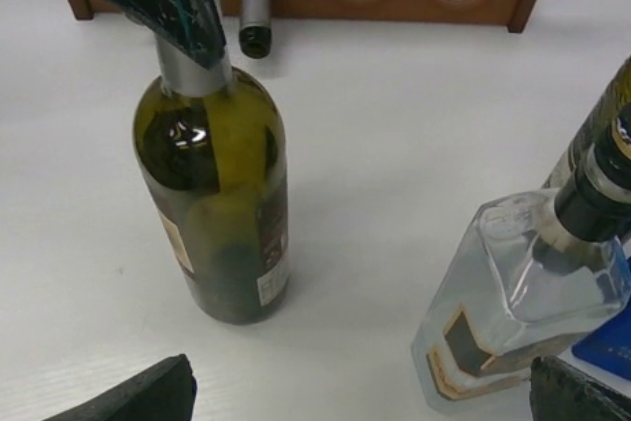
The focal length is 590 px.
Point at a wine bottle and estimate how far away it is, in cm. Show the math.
Location: (209, 126)
Opposite edges: (144, 178), (282, 124)
Apparent size = sqrt((282 - 144)^2 + (178 - 124)^2) = 148 px
True size: about 7.1 cm
Distance from the camera = focal length * true size / apparent size = 590 * 7.1 / 148 = 28.3 cm
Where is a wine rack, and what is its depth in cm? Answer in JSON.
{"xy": [406, 3], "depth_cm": 56.3}
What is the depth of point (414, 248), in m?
0.486
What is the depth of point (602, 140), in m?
0.204
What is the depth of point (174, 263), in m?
0.458
